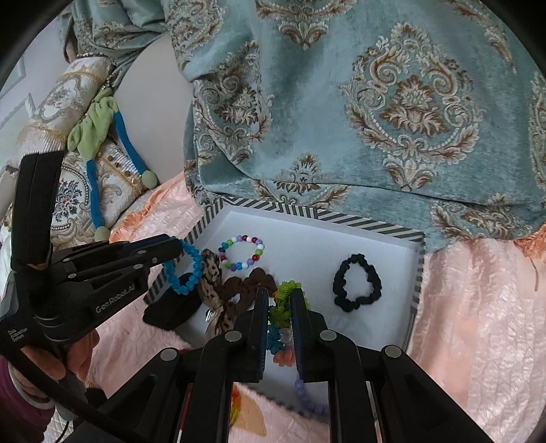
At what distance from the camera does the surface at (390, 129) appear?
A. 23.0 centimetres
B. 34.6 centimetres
A. 23.0 centimetres
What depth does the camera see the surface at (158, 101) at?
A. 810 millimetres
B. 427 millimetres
B. 427 millimetres
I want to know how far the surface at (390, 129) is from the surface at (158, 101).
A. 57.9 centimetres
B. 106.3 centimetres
A. 57.9 centimetres
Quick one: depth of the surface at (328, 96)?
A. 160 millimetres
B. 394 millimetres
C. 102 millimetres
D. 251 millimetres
D. 251 millimetres
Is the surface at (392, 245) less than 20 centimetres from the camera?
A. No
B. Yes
A. No
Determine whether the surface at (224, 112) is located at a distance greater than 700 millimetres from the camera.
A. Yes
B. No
B. No
